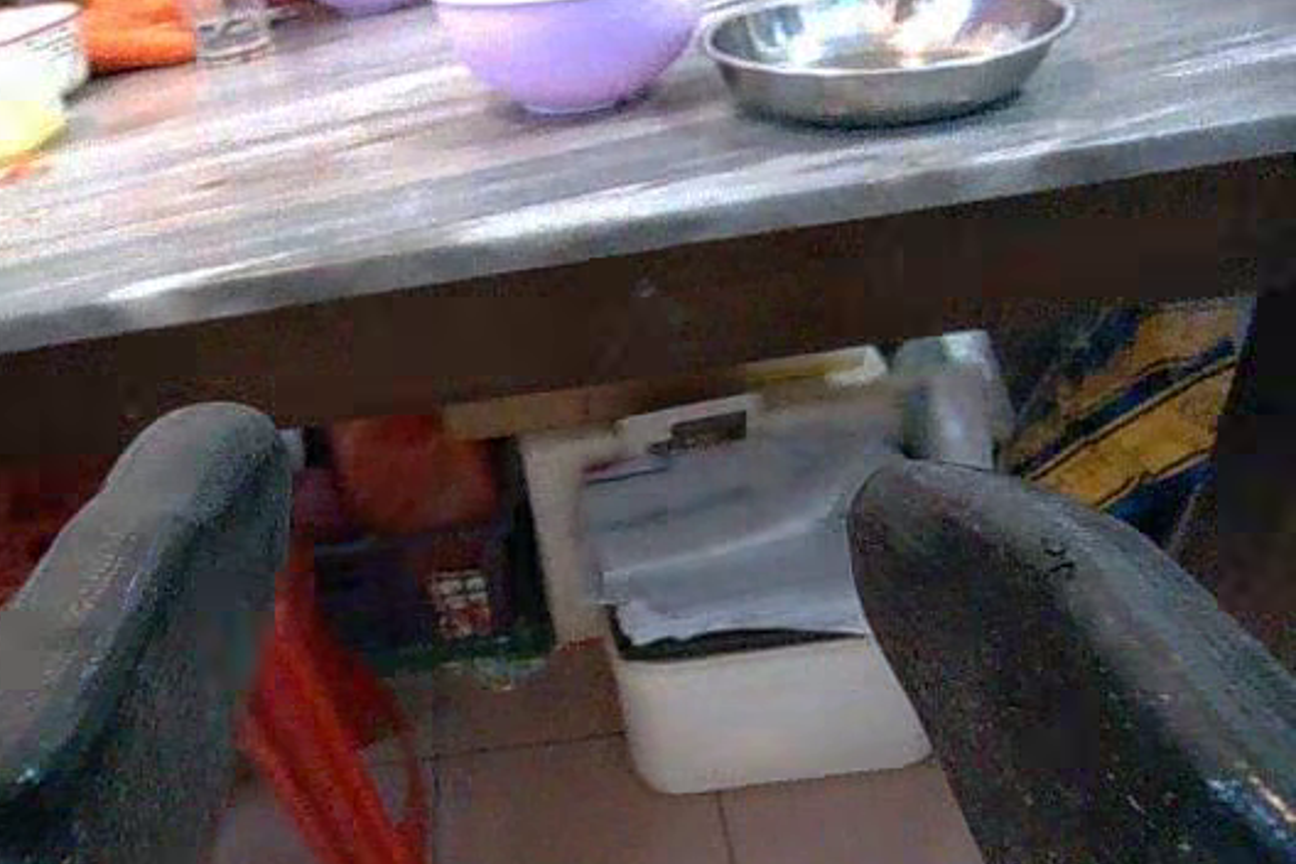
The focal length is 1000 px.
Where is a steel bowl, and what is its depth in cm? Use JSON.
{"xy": [801, 47], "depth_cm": 49.4}
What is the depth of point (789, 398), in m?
1.030
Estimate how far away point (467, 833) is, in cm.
100.9
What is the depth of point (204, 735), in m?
0.078
